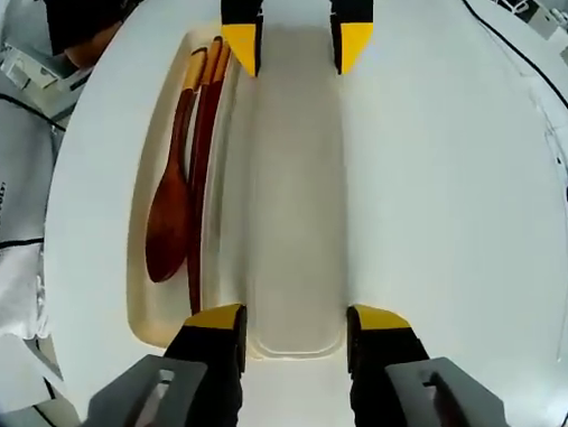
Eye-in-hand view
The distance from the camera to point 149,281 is 0.130 m.
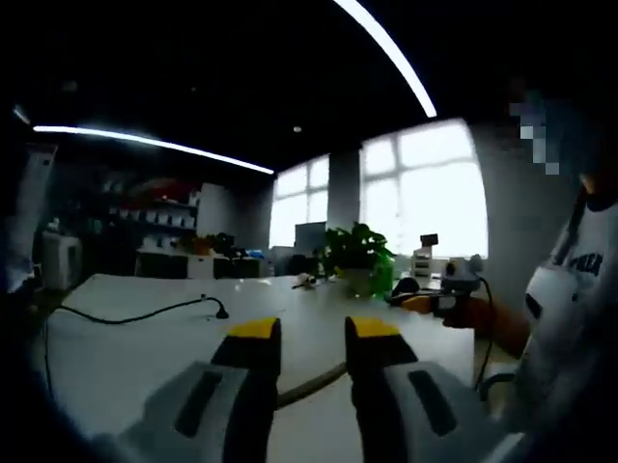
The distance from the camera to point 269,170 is 4.361 m.
